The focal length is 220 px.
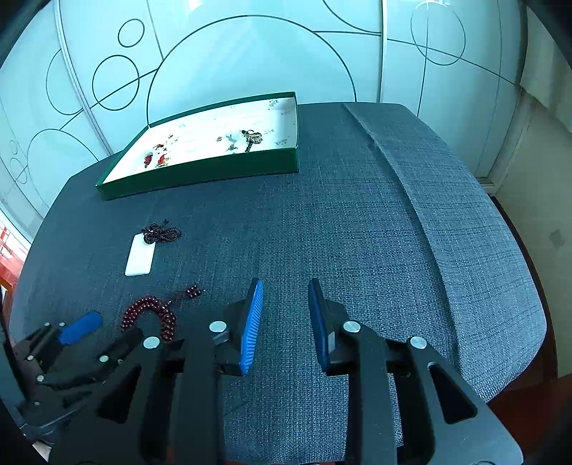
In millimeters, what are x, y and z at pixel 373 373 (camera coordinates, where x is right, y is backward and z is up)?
(26, -52, -42)

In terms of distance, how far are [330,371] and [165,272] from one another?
0.582 ft

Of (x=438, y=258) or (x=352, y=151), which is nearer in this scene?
(x=438, y=258)

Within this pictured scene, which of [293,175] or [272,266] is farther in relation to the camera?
[293,175]

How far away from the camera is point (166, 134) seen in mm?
388

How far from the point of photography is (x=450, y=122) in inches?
18.60

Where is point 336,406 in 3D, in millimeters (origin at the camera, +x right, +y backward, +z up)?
(33, -108, -115)

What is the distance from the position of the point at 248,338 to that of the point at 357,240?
0.462ft

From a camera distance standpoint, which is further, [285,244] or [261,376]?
[285,244]

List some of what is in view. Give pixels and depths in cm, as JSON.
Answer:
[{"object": "table", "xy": [357, 221], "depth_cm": 19.8}]

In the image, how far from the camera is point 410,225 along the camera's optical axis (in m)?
0.19

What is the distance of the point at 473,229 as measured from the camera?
176mm

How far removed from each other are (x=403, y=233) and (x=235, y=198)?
0.17 meters

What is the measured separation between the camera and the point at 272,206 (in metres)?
0.22

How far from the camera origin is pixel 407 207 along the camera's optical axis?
202 mm

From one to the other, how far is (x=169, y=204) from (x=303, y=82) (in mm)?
359

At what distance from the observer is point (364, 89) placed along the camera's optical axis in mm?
398

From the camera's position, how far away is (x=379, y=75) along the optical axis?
1.202 ft
